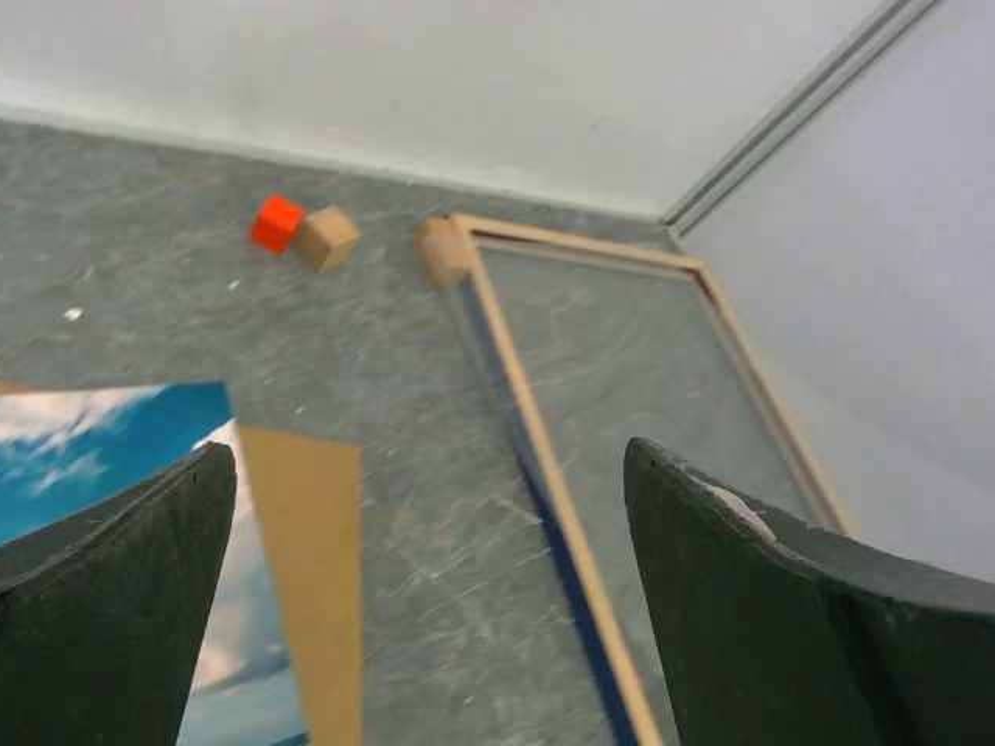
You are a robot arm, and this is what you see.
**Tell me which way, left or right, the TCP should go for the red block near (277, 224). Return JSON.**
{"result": "left"}

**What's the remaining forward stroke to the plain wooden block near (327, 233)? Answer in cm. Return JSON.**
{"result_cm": 28.7}

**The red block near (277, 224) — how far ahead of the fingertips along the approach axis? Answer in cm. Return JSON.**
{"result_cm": 28.4}

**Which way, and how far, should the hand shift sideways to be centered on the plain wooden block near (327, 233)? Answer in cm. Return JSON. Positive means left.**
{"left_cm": 7.1}

